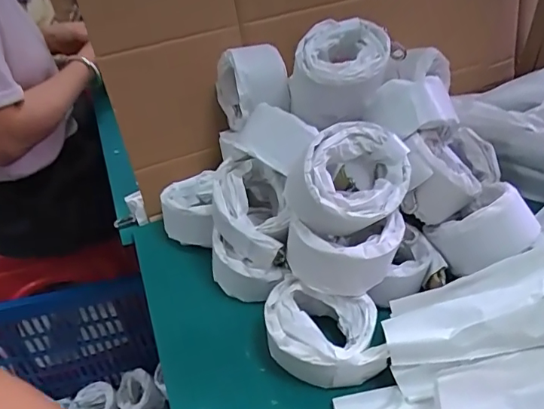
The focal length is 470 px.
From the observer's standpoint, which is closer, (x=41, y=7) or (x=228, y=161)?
(x=228, y=161)

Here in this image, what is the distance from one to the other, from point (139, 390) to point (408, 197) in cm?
90.3

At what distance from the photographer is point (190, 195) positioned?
1.873ft

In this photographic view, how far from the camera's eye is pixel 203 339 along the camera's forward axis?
0.465m

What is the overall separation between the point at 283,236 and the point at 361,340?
0.114 metres

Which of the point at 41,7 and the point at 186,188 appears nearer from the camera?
the point at 186,188

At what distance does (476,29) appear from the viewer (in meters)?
0.837

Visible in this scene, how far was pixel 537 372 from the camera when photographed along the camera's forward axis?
0.339 metres

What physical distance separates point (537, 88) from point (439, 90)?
0.967 feet

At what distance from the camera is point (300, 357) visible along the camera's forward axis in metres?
0.388

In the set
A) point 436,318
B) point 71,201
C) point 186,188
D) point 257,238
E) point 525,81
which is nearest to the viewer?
point 436,318

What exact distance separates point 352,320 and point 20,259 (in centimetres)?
78.3

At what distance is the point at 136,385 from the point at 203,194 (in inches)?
28.46

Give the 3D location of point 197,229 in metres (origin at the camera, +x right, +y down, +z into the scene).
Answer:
(-0.082, 0.028, 0.522)

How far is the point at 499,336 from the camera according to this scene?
355 millimetres

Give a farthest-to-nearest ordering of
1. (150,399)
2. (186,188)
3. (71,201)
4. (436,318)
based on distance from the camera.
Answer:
1. (150,399)
2. (71,201)
3. (186,188)
4. (436,318)

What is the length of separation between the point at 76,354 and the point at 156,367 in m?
0.185

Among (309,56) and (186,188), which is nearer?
(309,56)

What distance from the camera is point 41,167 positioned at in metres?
0.816

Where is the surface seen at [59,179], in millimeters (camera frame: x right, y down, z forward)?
(-375, -44, 834)

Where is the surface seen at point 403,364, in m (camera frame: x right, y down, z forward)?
(0.105, 0.128, 0.378)

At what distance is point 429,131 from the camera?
471 mm

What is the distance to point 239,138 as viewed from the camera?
0.491 metres
